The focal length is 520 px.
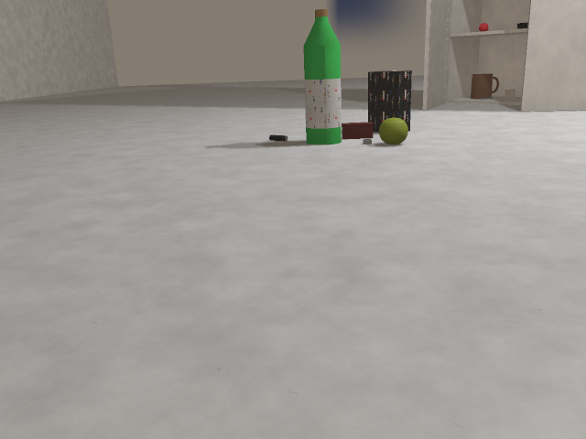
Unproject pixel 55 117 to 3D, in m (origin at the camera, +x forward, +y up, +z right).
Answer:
(2.278, 0.449, -1.045)

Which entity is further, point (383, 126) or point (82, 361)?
point (383, 126)

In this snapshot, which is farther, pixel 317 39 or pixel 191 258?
pixel 317 39

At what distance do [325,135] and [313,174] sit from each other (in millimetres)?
338

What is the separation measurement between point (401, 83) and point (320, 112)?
0.276 meters

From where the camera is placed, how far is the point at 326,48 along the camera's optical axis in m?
1.200

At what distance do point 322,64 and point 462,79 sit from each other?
4.386 ft

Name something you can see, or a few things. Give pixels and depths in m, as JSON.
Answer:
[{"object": "bottle", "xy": [322, 83], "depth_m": 1.222}, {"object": "box", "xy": [389, 96], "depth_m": 1.389}, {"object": "block", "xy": [357, 130], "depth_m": 1.335}]

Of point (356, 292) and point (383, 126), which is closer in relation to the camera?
point (356, 292)

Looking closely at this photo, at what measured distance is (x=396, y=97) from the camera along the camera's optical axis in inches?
54.16

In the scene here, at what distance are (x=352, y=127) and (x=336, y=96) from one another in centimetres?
11.7

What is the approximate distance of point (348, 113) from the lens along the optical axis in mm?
1963

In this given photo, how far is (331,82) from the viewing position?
1.225 m

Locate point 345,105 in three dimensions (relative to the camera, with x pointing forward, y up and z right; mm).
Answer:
(2315, 509, 235)

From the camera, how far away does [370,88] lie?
1427mm

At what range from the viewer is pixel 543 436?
0.916 feet

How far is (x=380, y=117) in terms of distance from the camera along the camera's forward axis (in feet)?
4.677

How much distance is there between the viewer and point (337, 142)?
50.22 inches
